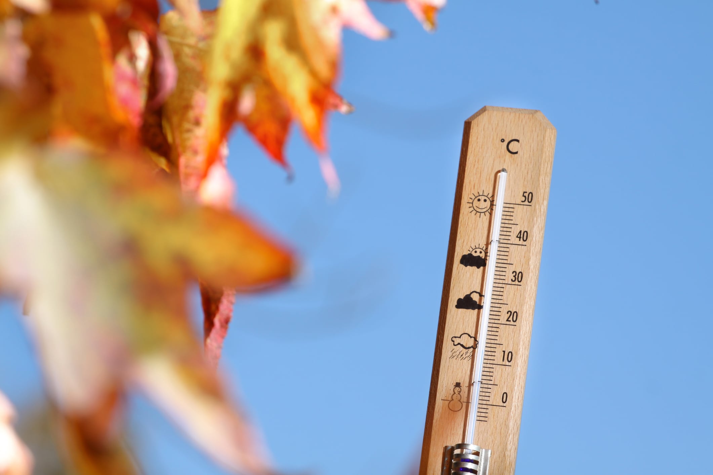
Q: Straight-line distance, the surface at 494,182 to the glass capillary tube at pixel 486,305?
A: 50 mm
Q: Say the depth of the glass capillary tube.
A: 396 mm
Q: The surface at 528,289 vs the surface at 112,373: is the first one farther from the camera?
A: Yes
